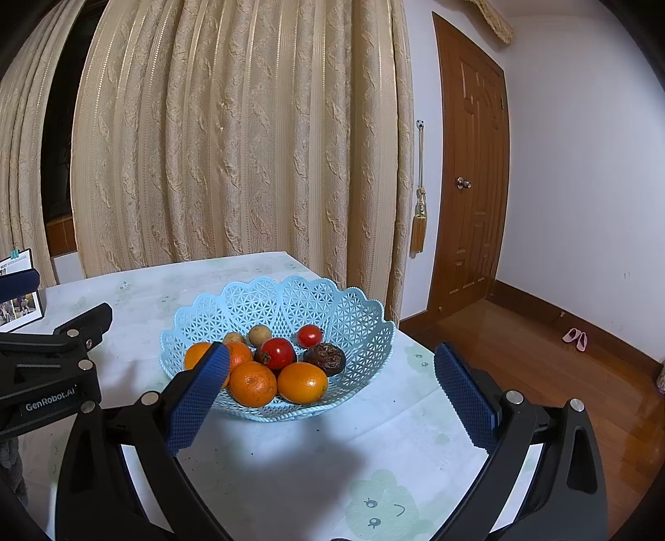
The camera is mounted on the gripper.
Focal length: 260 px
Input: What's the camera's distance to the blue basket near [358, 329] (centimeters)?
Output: Looking through the camera, the blue basket near [358, 329] is about 26.5 cm away.
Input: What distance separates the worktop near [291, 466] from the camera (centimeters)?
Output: The worktop near [291, 466] appears at a camera distance of 14.0 cm.
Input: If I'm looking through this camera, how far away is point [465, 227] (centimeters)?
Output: Point [465, 227] is at a depth of 148.9 cm.
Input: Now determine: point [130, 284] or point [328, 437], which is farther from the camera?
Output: Between point [130, 284] and point [328, 437], the object deeper in the scene is point [130, 284].
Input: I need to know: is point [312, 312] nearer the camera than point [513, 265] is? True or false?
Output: true
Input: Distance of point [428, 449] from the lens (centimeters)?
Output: The z-distance from the camera to point [428, 449] is 14.9 cm.
